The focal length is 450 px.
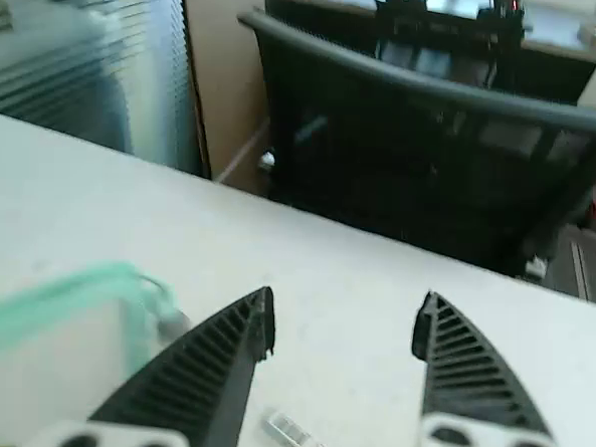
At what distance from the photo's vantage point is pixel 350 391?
0.373 meters

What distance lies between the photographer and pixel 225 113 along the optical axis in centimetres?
123.6

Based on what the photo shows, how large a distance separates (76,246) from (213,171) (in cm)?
81.5

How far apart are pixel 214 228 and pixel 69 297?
0.159 metres

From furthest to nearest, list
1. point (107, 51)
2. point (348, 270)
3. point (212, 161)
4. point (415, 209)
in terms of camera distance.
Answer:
point (212, 161), point (107, 51), point (415, 209), point (348, 270)

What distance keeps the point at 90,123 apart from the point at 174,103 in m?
0.287

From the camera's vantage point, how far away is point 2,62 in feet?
2.536

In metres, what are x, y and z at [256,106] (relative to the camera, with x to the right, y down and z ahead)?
(-0.127, -0.361, 1.409)

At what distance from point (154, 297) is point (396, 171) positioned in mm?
368

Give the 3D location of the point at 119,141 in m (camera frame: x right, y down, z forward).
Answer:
(-0.423, -0.195, 1.086)

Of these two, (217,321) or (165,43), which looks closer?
(217,321)

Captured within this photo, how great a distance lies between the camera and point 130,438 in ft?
0.235

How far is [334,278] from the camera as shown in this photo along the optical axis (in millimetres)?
467

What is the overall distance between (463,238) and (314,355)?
1.232 ft

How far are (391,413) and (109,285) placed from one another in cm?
28.0

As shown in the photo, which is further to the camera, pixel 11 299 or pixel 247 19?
pixel 247 19

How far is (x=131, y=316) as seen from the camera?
40.9cm

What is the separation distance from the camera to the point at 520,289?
48.0 cm

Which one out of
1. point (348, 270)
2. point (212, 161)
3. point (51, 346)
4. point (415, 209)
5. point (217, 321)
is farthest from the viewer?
point (212, 161)

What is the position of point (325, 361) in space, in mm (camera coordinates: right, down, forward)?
(24, 120, 392)

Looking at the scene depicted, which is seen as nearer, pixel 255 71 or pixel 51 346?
pixel 51 346

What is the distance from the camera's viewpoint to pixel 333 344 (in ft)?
1.333

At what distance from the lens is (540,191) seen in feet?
1.812
